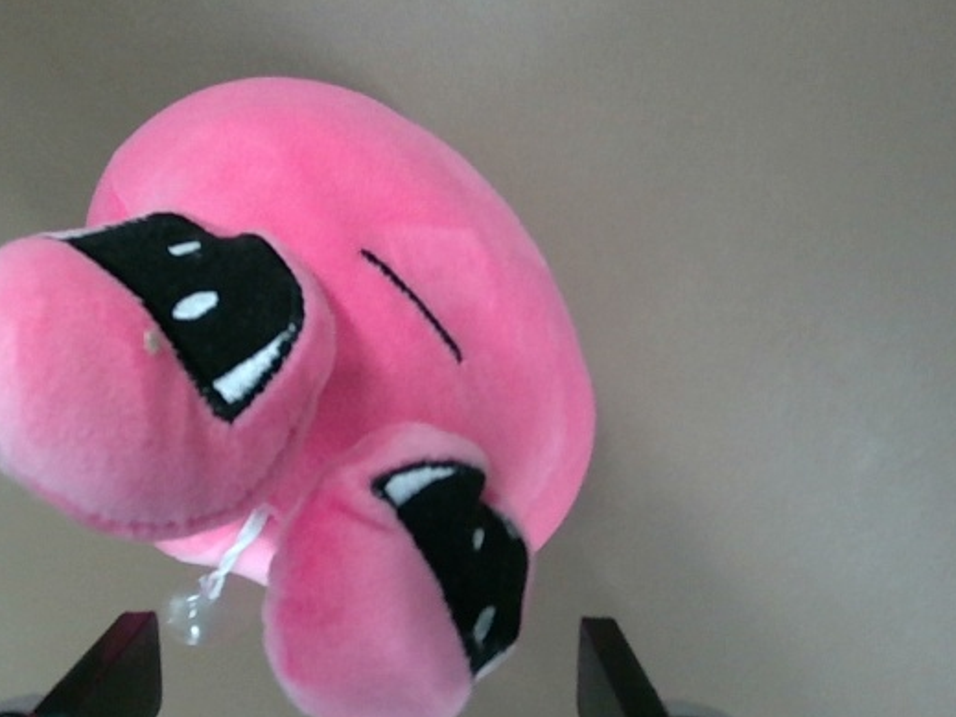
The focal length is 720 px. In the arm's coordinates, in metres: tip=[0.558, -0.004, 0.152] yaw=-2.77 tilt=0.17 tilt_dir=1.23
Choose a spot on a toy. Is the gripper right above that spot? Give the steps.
Toy: at (295, 367)
Where the gripper would land: (435, 425)
Gap right in the image ≈ -0.008 m
Gap up in the image ≈ 0.070 m
Image right, in the arm's axes = (cos(yaw), sin(yaw)) = (cos(-2.77), sin(-2.77)) = (-0.932, -0.363)
Image up, in the arm's axes = (-sin(yaw), cos(yaw)) = (0.363, -0.932)
Move = gap right · image right + gap up · image up = -0.008 · (-0.932, -0.363) + 0.070 · (0.363, -0.932) = (0.033, -0.062) m
Target = tip + move = (0.558, -0.004) + (0.033, -0.062) = (0.591, -0.066) m
Length of the move = √(0.033² + (-0.062)²) = 0.070 m
Lined up (within 0.02 m)? 0.070 ≥ 0.02, so no
